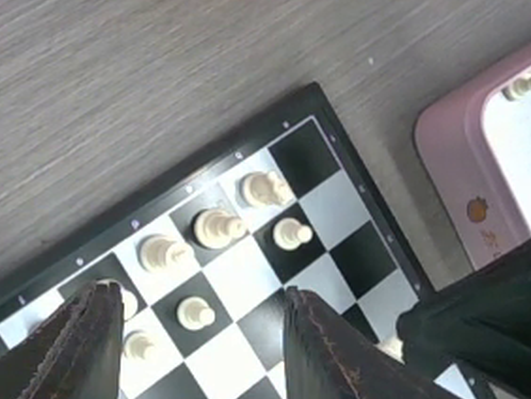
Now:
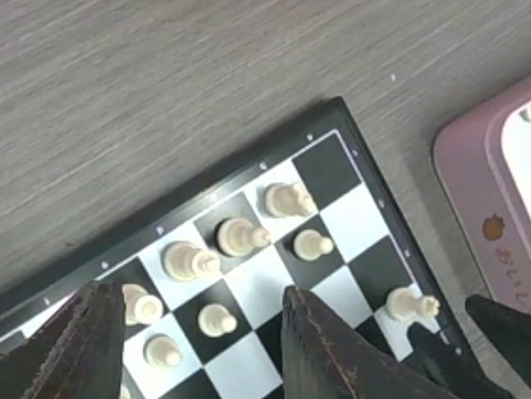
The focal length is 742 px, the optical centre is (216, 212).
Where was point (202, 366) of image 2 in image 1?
[183, 359]
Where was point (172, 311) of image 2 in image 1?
[150, 305]
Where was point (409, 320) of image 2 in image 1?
[397, 310]
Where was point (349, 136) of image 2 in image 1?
[326, 122]
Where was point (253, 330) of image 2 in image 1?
[234, 322]
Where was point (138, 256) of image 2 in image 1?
[113, 251]
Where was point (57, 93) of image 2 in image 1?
[26, 89]
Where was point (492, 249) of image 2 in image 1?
[477, 231]
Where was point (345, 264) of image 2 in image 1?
[326, 252]
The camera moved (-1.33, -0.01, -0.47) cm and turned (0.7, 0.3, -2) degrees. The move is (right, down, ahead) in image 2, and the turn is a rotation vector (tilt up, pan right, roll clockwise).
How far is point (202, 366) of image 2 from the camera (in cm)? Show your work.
In image 1: (183, 359)
Lens distortion: small
Without the rotation = (183, 359) rotated by (-0.7, -0.3, 2) degrees = (174, 367)
Disparity in x = 174 - 202 = -28 px
Pixels from centre = 174 - 216 = -42 px
Depth = (focal length · move right - pixels from centre · move ahead) / disparity = (742 · (-1.33) - (-42) · (-0.47)) / (-28) = (-986.86 - 19.74) / (-28) = -1006.6 / (-28) = 36.0 cm
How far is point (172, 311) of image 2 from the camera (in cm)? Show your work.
In image 1: (150, 305)
Lens distortion: small
Without the rotation = (150, 305) rotated by (-0.7, -0.3, 2) degrees = (143, 312)
Disparity in x = 143 - 172 = -29 px
Pixels from centre = 143 - 216 = -73 px
Depth = (focal length · move right - pixels from centre · move ahead) / disparity = (742 · (-1.33) - (-73) · (-0.47)) / (-29) = (-986.86 - 34.31) / (-29) = -1021.17 / (-29) = 35.2 cm
